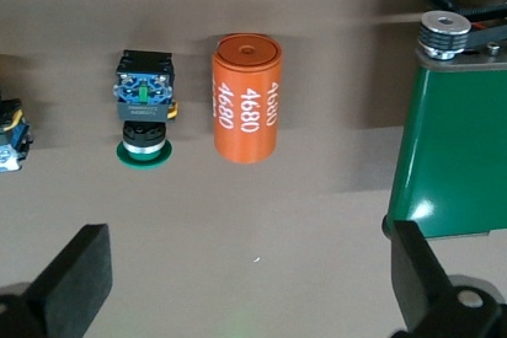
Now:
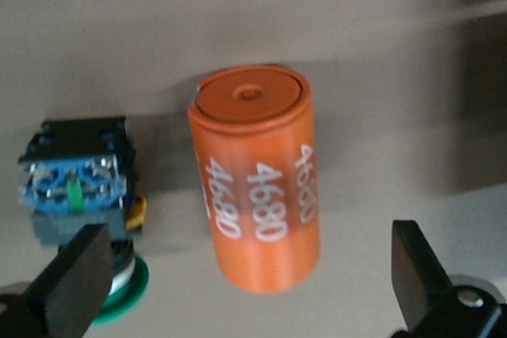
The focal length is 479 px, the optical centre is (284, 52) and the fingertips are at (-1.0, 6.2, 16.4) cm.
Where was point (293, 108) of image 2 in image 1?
[271, 61]
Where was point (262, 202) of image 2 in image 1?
[247, 110]
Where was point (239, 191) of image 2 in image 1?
[235, 102]
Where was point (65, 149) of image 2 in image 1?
[141, 67]
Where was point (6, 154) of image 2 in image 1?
[99, 66]
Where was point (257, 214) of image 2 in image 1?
[243, 116]
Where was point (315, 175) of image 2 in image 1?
[278, 100]
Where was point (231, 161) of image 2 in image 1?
[234, 85]
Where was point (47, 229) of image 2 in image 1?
[124, 110]
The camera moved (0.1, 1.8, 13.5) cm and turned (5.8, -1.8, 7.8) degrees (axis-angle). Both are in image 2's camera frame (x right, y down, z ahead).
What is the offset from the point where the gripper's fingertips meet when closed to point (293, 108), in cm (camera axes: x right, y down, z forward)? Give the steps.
Same point in image 1: (271, 61)
Lens distortion: small
With the camera's turn undone = (271, 61) rotated by (-5.8, 1.8, -7.8) degrees = (291, 110)
Disparity in x = 291 − 293 = -2 px, too small to triangulate
Depth ≈ 16.3 cm
Right of the camera = (x − centre x) × depth / focal length = (293 − 284) × 16.3 / 479 = 0.3 cm
Down from the camera = (y − centre y) × depth / focal length = (108 − 52) × 16.3 / 479 = 1.9 cm
Offset = (right, down, depth) − fingertips = (0.3, 1.9, 16.3) − (-1.0, 6.2, 16.4) = (1.3, -4.3, -0.1) cm
Between the fingers? no
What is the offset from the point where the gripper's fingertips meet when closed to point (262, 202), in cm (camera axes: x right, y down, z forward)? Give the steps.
Same point in image 1: (247, 110)
Lens distortion: small
With the camera's turn undone = (247, 110) rotated by (-5.8, 1.8, -7.8) degrees = (273, 163)
Disparity in y = 163 − 202 = -39 px
Pixels from centre = 163 − 52 = 111 px
Depth = (focal length × move down − pixels from centre × move ahead) / disparity = (479 × 1.8 − 111 × 13.5) / (-39) = (862.2 − 1498.5) / (-39) = -636.3 / (-39) = 16.3 cm
Right of the camera = (x − centre x) × depth / focal length = (262 − 284) × 16.3 / 479 = -0.7 cm
Down from the camera = (y − centre y) × depth / focal length = (202 − 52) × 16.3 / 479 = 5.1 cm
Offset = (right, down, depth) − fingertips = (-0.7, 5.1, 16.3) − (-1.0, 6.2, 16.4) = (0.3, -1.1, -0.1) cm
Between the fingers? maybe
